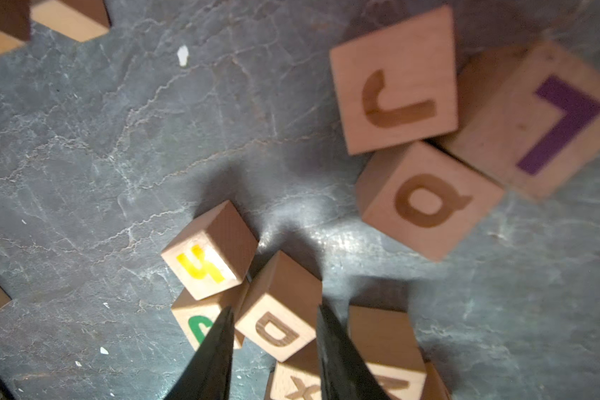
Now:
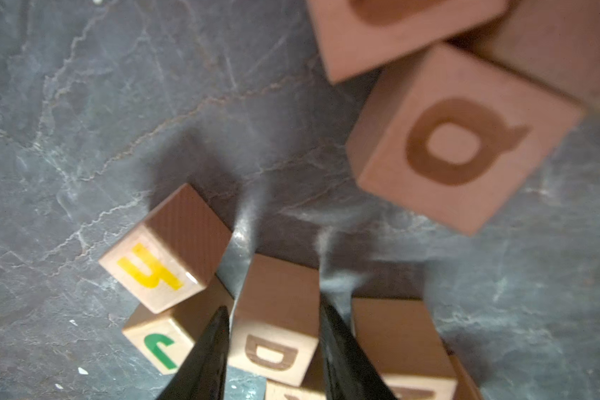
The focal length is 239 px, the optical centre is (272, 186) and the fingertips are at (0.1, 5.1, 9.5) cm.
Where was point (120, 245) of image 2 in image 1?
[182, 244]
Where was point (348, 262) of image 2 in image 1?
[348, 275]
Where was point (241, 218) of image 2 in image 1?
[266, 231]
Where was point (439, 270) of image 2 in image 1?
[421, 289]
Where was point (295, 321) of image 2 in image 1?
[299, 307]
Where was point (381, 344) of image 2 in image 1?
[369, 342]
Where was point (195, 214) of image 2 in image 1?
[236, 225]
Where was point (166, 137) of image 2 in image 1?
[217, 164]
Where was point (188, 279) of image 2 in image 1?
[229, 275]
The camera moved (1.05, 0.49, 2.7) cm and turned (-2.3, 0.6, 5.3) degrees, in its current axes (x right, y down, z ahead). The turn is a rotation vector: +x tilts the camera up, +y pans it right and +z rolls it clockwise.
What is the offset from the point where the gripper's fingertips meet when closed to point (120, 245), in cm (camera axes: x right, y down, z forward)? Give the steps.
Match in image 1: (182, 244)
Lens distortion: small
Corrected for the turn = (182, 244) rotated by (2.3, -0.6, -5.3) degrees = (185, 242)
Parallax in x = 185 - 120 = 65 px
Pixels from centre = 185 - 272 = -87 px
Depth = (focal length * move right - pixels from centre * move ahead) / parallax = (239 * 1.05 - (-87) * 2.7) / 65 = (250.95 - (-234.9)) / 65 = 485.85 / 65 = 7.5 cm
Right of the camera ~ -4.8 cm
Down from the camera ~ 1.7 cm
From the fingertips = (right, down, depth) - fingertips = (-4.8, 1.7, 7.5) - (0.1, 5.1, 9.5) = (-4.9, -3.4, -2.0) cm
If I closed now, would that point be between the fingertips? no
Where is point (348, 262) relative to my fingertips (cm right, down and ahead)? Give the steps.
Match in image 1: (348, 275)
Lens distortion: small
Corrected for the turn = (348, 275) rotated by (2.3, -0.6, -5.3) degrees = (352, 257)
Parallax in y = 257 - 262 = -5 px, too small to triangulate
Depth ~ 10.1 cm
Right of the camera ~ 3.2 cm
Down from the camera ~ 3.0 cm
From the fingertips = (right, down, depth) - fingertips = (3.2, 3.0, 10.1) - (0.1, 5.1, 9.5) = (3.1, -2.1, 0.6) cm
If I closed now, would that point be between the fingertips? maybe
